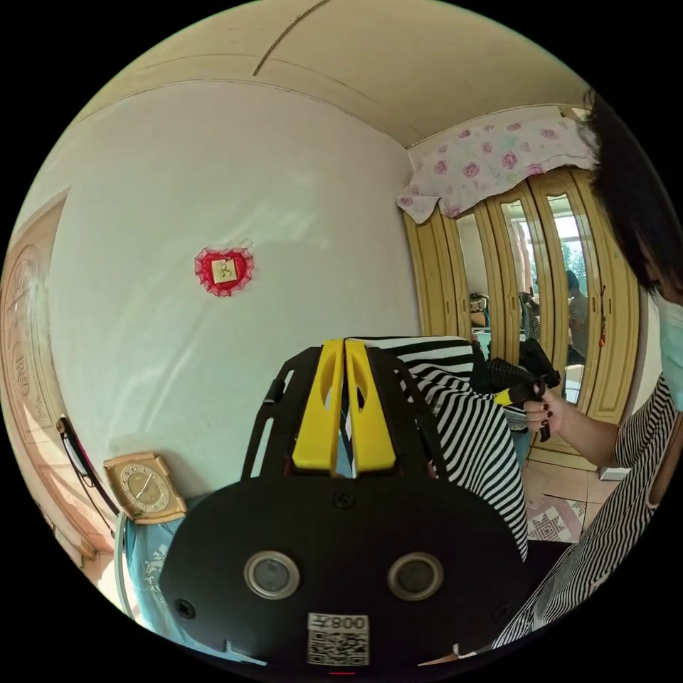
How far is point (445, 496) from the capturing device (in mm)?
45

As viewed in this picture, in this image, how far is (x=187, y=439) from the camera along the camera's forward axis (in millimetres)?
804

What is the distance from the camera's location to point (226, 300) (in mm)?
917

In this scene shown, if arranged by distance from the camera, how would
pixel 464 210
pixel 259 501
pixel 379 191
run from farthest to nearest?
1. pixel 379 191
2. pixel 464 210
3. pixel 259 501

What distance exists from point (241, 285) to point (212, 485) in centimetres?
117.7

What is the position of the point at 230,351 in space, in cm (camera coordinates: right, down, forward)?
(-59.1, 2.4, 94.9)

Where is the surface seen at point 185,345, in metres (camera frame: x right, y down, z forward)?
(-0.785, -0.009, 0.807)

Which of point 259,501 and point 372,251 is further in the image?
point 372,251

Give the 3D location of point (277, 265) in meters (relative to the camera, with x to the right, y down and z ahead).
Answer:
(-0.380, -0.471, 1.058)

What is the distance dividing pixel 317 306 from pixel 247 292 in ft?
1.43

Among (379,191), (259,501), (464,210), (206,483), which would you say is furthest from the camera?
(379,191)

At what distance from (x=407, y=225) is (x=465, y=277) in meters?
0.74

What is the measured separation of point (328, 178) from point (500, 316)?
1.65 metres

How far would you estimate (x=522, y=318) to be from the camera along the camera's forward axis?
1111 millimetres

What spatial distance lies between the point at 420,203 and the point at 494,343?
1.32 m

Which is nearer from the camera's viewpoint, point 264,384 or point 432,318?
point 264,384

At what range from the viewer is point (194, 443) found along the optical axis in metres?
0.83

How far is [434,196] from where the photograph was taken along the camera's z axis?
1.28m

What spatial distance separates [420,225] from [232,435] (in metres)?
2.13

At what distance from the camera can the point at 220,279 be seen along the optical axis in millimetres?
885

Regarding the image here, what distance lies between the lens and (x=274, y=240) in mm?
1027

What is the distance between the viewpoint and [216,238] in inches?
33.05

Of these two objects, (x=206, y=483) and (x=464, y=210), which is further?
(x=464, y=210)
